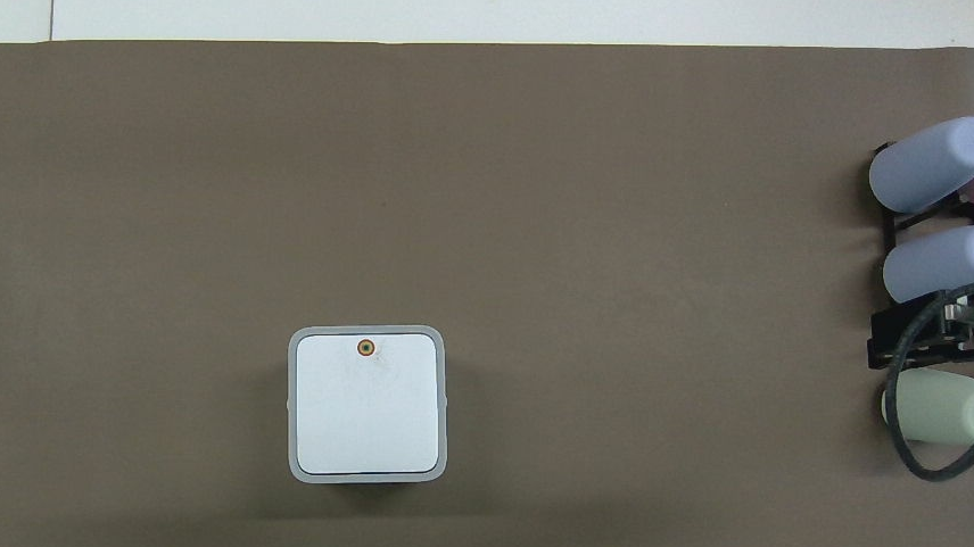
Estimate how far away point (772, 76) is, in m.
0.889
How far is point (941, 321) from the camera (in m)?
0.435
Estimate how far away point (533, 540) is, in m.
0.840
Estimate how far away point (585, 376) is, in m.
0.853
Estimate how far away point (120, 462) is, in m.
0.847
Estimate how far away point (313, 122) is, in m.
0.888
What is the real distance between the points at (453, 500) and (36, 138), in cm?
62.3
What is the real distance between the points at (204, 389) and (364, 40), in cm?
44.3
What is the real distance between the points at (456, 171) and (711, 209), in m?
0.291
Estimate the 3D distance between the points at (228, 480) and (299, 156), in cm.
37.3
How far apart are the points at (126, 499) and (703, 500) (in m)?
0.623
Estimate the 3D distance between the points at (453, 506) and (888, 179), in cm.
58.2
